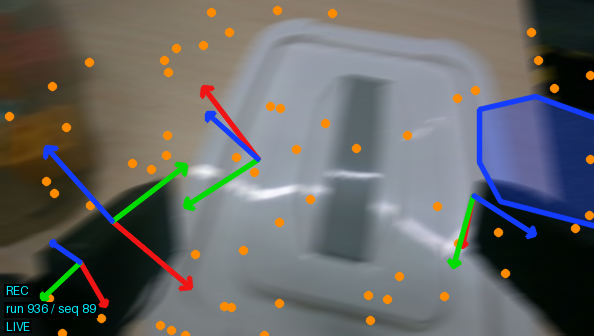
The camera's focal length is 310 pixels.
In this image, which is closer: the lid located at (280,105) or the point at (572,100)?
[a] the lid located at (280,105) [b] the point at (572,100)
[a] the lid located at (280,105)
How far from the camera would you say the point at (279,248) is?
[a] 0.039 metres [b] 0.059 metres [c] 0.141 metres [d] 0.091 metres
[c] 0.141 metres
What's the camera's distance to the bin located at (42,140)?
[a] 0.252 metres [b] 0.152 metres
[b] 0.152 metres
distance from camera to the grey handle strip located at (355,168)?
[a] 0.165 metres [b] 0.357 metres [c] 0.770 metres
[a] 0.165 metres
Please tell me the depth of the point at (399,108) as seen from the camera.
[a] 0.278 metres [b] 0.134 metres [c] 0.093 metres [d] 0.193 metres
[d] 0.193 metres
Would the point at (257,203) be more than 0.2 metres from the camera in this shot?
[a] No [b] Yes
[a] No
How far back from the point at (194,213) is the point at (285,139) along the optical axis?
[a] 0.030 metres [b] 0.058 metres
[a] 0.030 metres
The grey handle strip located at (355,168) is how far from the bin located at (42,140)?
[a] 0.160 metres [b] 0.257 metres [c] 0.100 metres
[a] 0.160 metres
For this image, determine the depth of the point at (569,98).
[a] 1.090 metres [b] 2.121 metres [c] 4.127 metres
[a] 1.090 metres
